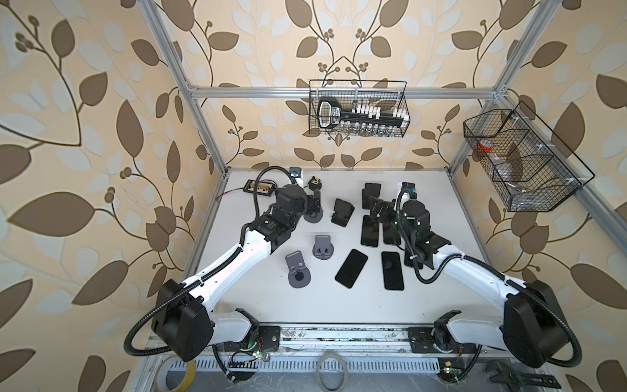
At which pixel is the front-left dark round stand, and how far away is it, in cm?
(299, 275), 87.7 cm
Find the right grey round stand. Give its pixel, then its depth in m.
(323, 249), 0.900 m
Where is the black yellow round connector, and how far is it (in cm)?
(313, 181), 114.7 cm
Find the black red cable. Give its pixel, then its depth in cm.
(233, 190), 114.9 cm
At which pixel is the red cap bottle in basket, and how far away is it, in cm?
(486, 145), 89.3 cm
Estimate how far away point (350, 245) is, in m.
0.964
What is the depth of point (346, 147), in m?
1.156
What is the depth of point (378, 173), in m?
1.225
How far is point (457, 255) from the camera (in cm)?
55.8
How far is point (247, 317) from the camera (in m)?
0.658
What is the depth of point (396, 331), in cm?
77.4
